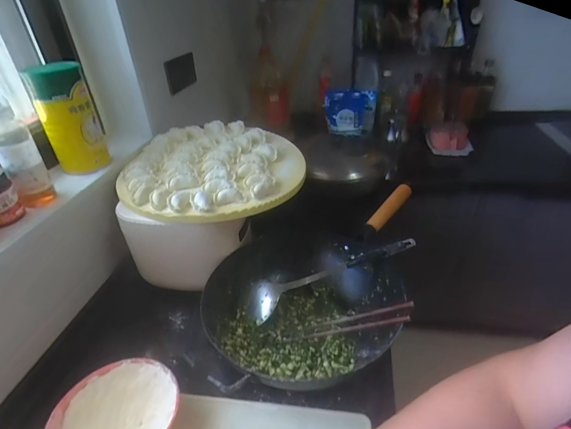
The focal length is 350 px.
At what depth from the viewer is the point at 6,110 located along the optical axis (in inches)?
22.73

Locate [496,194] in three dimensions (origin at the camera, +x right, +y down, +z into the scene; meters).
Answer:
(0.660, -0.064, 1.109)

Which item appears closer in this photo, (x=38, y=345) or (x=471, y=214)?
(x=38, y=345)

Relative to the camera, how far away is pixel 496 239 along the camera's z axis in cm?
119.6

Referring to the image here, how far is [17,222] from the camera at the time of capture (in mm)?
609

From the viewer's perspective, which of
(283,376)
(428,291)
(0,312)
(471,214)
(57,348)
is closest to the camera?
(283,376)

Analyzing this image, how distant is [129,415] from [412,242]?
546 mm

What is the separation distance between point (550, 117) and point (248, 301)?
4.720ft

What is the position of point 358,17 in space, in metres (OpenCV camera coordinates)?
(0.256, -0.686, 1.237)

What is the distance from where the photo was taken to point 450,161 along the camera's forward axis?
125.7cm

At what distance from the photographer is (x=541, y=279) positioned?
1228 mm

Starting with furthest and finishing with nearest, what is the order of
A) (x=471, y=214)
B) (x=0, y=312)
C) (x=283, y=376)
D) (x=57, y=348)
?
(x=471, y=214) > (x=57, y=348) > (x=0, y=312) > (x=283, y=376)

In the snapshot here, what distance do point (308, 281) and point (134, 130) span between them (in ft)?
1.970

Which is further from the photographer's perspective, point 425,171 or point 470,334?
point 470,334

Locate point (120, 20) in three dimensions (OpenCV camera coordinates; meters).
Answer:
(-0.353, -0.414, 0.757)

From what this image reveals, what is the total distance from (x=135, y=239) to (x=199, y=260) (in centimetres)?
13.1

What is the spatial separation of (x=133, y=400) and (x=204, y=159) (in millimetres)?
478

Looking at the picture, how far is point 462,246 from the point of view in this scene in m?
1.217

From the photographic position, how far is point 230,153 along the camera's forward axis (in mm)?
794

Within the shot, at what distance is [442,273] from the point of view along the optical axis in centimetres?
127.7

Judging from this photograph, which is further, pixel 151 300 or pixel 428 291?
pixel 428 291

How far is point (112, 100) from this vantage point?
872 millimetres

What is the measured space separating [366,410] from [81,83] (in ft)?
2.529
